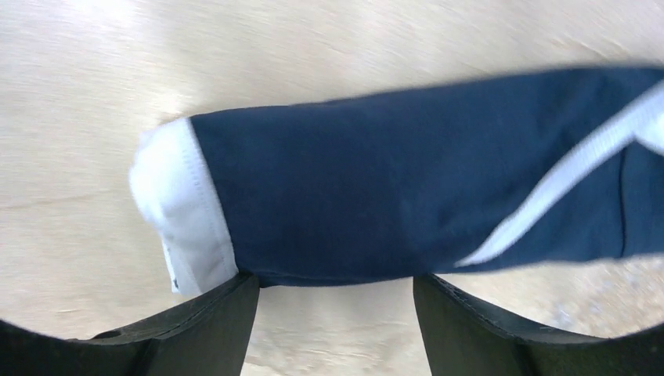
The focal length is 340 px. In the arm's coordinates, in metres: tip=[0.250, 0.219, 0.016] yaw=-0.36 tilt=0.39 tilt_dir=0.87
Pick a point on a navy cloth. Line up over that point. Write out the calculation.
Navy cloth: pixel (369, 184)
Spot straight below the gripper: (332, 275)
Error right in the picture ~ 0.016 m
Error up in the picture ~ 0.040 m
Picture right, in the arm's axes = (cos(yaw), sin(yaw)) = (cos(-0.36), sin(-0.36)) = (0.936, -0.352)
Picture up, in the arm's axes = (-sin(yaw), cos(yaw)) = (0.352, 0.936)
Move = error right * picture right + error up * picture up = 0.016 * (0.936, -0.352) + 0.040 * (0.352, 0.936) = (0.029, 0.032) m
Target = tip + move = (0.250, 0.219) + (0.029, 0.032) = (0.279, 0.251) m
Distance to move = sqrt(0.029**2 + 0.032**2) = 0.043 m
Lined up before moving (within 0.02 m)? 0.043 >= 0.02, so no
